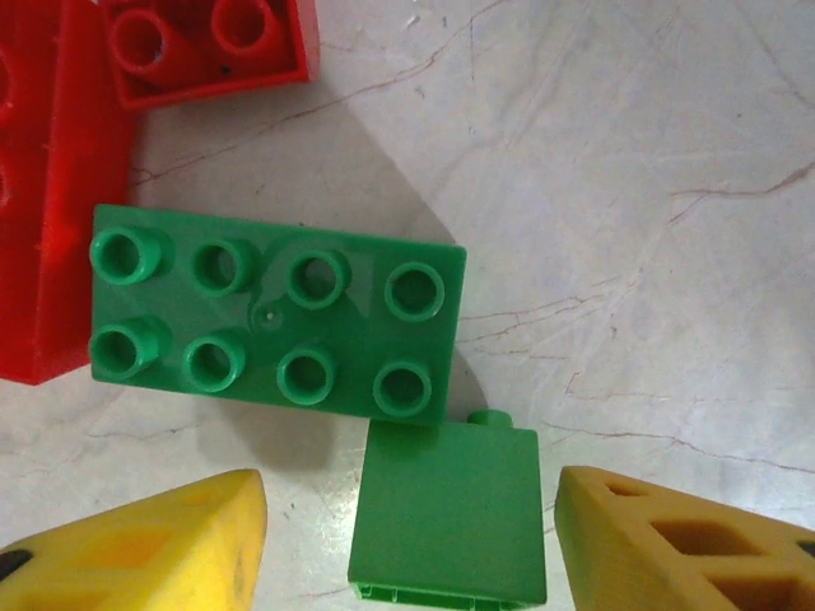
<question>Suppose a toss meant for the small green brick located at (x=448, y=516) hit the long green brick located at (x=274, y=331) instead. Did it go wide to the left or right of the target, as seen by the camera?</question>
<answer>left</answer>
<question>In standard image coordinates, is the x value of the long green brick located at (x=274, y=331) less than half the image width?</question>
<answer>yes</answer>
